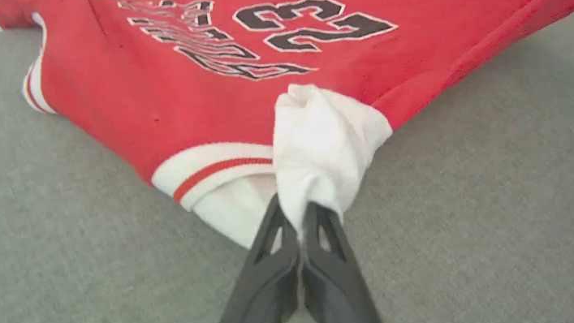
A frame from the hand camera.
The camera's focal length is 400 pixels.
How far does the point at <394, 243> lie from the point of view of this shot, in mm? Roughly 183 mm.
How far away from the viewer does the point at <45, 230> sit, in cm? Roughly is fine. Around 17 cm.
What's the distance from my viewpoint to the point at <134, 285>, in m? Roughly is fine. 0.16 m.
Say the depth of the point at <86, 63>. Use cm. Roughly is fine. About 19 cm from the camera.
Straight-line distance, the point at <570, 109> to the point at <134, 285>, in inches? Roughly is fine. approx 11 in
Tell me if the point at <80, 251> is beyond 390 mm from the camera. no
